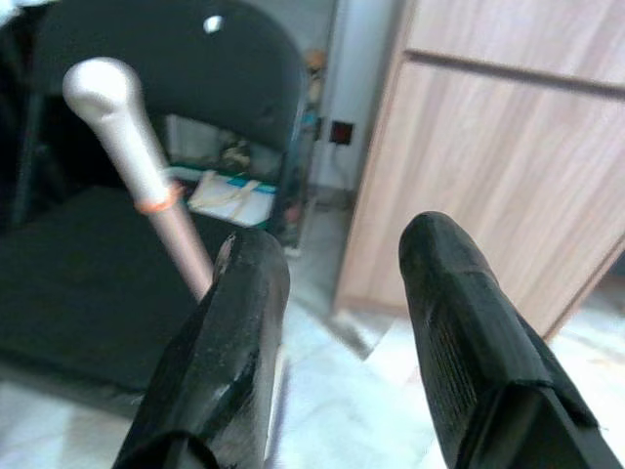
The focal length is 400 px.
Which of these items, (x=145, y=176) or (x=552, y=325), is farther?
(x=552, y=325)

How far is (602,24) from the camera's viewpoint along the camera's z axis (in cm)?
62.4

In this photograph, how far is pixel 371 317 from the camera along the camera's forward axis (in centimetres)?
110.0

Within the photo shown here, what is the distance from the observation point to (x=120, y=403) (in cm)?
40.9

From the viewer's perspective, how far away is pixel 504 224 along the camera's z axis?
85.6cm

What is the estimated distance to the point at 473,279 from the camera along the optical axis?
2.85 inches

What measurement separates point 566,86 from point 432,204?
1.028ft

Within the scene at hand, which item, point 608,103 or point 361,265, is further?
point 361,265

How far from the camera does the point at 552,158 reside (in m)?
0.761

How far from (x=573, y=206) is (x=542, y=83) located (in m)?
0.272

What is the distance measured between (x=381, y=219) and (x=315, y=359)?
1.220 feet

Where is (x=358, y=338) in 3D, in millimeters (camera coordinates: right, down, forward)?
(102, 271, 1033)

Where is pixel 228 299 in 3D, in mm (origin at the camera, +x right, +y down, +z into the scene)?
(-15, 11, 68)

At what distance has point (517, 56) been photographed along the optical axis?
665 mm

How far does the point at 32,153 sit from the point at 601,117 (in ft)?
3.131

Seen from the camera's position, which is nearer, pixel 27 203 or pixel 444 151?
pixel 27 203

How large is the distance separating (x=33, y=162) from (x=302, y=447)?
70.7cm

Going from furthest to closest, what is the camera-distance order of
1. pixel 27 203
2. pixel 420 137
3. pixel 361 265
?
1. pixel 361 265
2. pixel 420 137
3. pixel 27 203

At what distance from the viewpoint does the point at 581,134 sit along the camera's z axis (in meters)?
0.727

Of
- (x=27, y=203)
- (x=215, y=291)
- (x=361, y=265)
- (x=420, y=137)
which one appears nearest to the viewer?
(x=215, y=291)

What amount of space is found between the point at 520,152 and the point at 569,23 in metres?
0.221

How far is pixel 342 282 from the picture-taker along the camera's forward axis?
1.016 metres

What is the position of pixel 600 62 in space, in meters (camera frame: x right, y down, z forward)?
(0.458, -0.280, 0.655)
